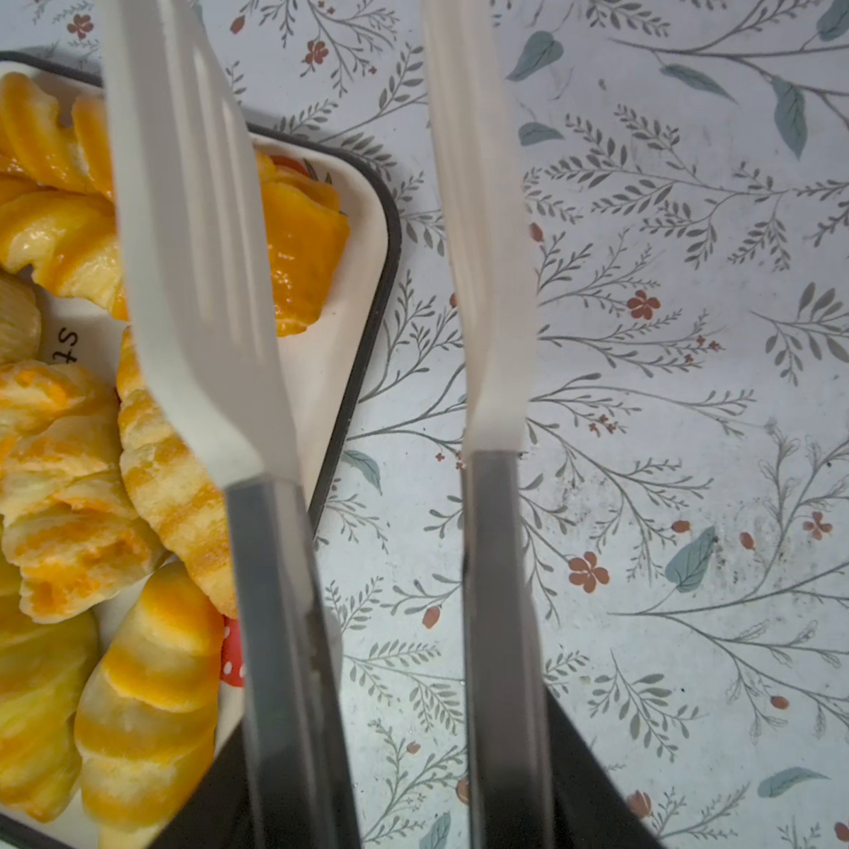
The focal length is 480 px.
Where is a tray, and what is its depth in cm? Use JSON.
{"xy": [323, 358], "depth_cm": 24.5}
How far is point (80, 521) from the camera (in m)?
0.21
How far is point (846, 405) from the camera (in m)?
0.23
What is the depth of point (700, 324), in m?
0.24
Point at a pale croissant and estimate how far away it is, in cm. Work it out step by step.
Pixel: (78, 540)
Opposite edges: (20, 363), (100, 601)
Apparent size = √((100 - 20)² + (601 - 363)²) = 251 px
Actual size ≈ 10.6 cm
Depth = focal length · actual size / apparent size = 480 · 10.6 / 251 = 20.3 cm
